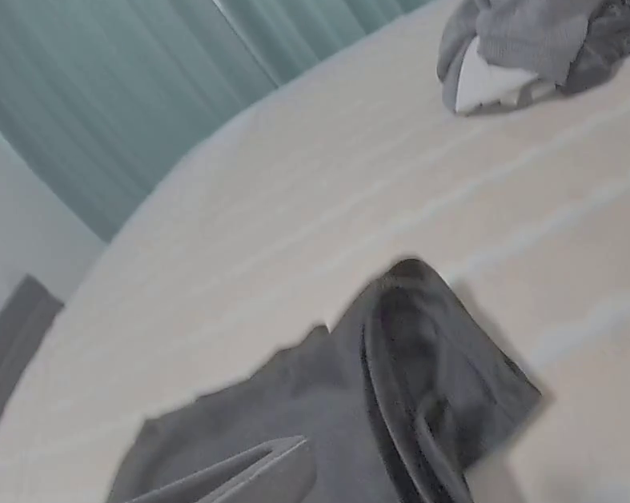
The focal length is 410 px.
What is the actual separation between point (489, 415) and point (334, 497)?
81mm

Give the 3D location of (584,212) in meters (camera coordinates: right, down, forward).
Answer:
(0.148, -0.022, 0.198)

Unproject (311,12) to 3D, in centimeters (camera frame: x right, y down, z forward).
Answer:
(-6.8, -90.9, 152.3)

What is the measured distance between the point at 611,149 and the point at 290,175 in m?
0.436

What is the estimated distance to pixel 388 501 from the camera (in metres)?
0.159

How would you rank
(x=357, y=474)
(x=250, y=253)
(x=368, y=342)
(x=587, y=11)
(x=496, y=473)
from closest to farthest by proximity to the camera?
(x=496, y=473)
(x=357, y=474)
(x=368, y=342)
(x=587, y=11)
(x=250, y=253)

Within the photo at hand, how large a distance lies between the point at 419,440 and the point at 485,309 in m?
0.081

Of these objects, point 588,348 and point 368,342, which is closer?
point 588,348

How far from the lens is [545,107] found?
29.6 cm

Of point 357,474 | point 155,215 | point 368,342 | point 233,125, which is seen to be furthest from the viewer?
point 233,125

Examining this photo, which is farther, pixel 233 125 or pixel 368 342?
pixel 233 125

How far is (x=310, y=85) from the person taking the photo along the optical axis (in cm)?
108.9

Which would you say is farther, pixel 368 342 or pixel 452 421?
pixel 368 342

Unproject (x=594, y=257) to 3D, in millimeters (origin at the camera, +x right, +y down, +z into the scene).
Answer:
(138, 4, 176)

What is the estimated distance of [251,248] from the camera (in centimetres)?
49.4

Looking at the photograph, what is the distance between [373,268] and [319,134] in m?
0.397

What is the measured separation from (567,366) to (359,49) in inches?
44.93

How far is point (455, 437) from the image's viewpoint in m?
0.159

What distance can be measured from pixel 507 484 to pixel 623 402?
0.057 m

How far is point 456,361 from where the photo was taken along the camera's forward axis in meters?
0.178

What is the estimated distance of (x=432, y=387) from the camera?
183 mm

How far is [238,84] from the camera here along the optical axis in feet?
5.933

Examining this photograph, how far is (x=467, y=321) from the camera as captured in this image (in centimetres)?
18.5
